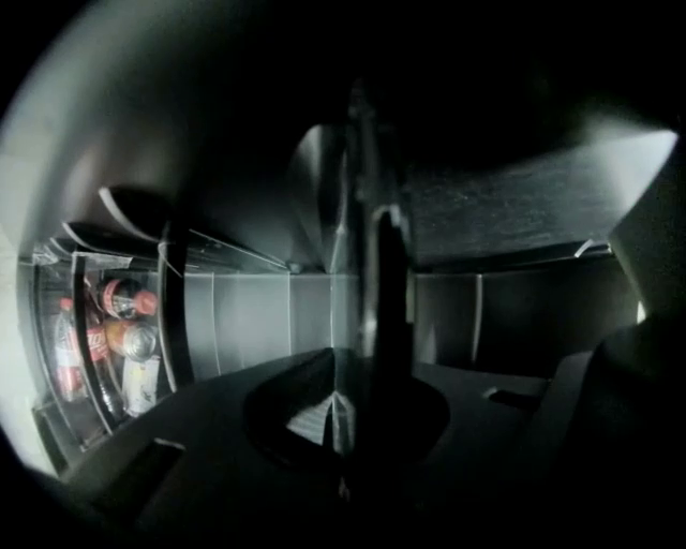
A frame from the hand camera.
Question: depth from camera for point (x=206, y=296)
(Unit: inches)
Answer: 9.8

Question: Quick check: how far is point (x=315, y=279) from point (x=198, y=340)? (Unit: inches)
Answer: 10.5

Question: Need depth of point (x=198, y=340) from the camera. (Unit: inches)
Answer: 9.5

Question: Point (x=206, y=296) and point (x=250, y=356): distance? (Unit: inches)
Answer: 5.5

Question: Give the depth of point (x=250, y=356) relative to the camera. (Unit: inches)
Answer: 9.8

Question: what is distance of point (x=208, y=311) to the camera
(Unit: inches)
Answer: 9.7

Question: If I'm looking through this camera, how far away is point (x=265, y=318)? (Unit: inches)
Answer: 10.1

